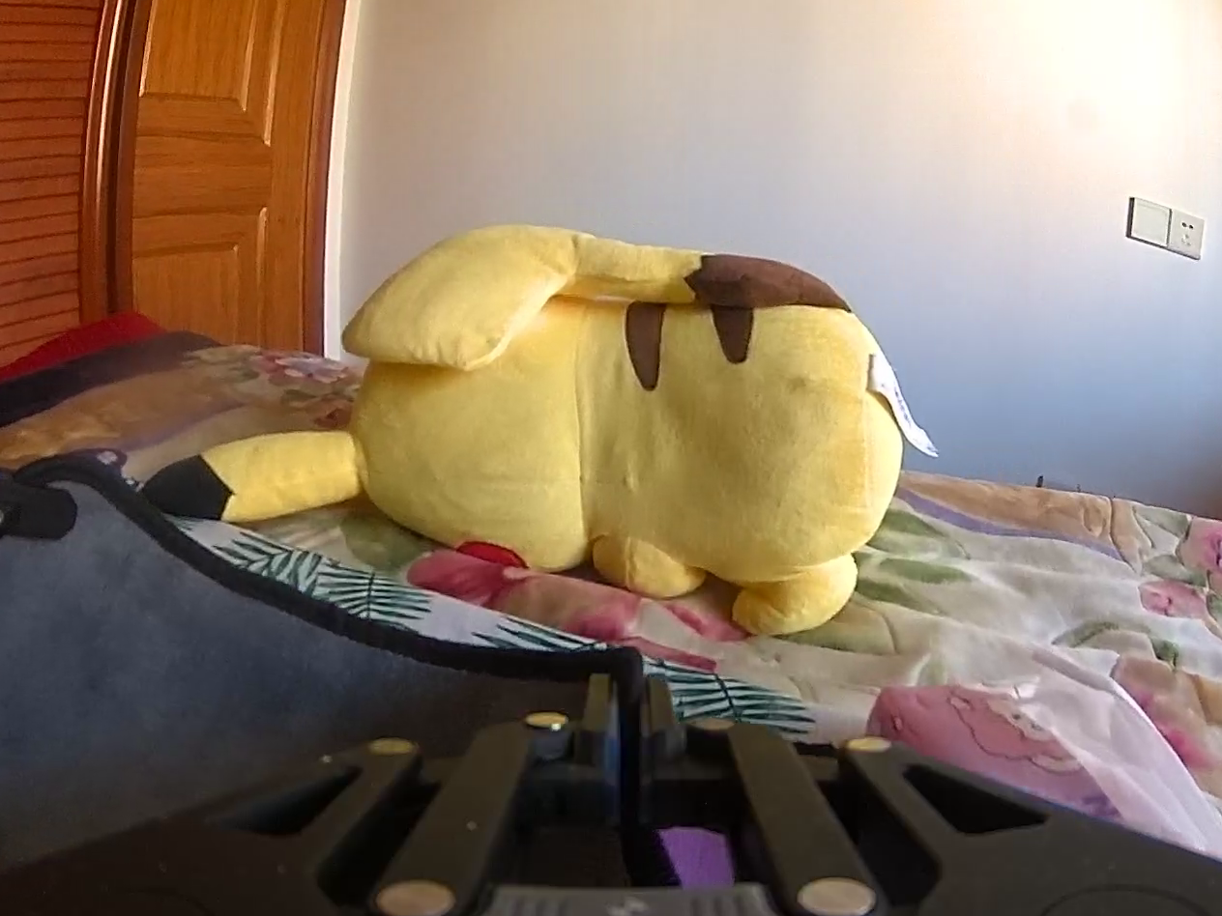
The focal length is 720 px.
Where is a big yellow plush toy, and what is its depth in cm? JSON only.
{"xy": [666, 418], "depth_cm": 42.2}
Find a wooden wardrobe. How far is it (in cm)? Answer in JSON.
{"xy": [97, 82], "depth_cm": 55.1}
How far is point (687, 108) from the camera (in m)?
1.268
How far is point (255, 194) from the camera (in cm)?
138.5
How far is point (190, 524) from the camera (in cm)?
41.5
